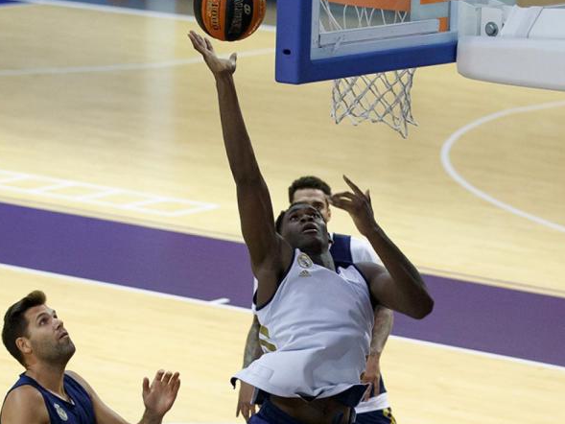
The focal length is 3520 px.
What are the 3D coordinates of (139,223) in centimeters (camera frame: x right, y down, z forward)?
(-100, 8, 2466)

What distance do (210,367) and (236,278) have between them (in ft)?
11.8

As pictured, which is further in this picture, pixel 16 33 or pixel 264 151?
pixel 16 33

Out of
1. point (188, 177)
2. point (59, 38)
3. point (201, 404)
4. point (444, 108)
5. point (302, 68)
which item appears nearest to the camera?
point (302, 68)

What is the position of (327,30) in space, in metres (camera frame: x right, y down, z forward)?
(0.16, -0.63, 12.18)

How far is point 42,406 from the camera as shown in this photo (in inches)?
440

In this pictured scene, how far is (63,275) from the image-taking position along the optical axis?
22.0 meters

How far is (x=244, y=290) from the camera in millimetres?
21747

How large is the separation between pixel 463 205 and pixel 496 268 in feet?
10.9

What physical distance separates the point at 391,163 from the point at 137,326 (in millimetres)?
9184

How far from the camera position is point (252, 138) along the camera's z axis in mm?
30348

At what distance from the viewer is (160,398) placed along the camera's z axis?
37.8 feet

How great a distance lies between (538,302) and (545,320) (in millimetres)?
741

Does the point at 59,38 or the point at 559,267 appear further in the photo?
the point at 59,38

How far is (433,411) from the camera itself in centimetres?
1759

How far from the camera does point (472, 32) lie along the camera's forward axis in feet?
42.3

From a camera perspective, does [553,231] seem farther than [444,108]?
No

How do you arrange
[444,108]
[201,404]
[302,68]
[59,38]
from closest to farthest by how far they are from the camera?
[302,68], [201,404], [444,108], [59,38]

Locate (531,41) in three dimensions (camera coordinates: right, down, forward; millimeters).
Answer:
(851, -581, 12044)

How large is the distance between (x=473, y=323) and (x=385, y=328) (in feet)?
22.6

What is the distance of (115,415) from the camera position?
39.5 feet

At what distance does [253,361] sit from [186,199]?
13446 millimetres

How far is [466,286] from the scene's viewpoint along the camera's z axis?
22.1 meters
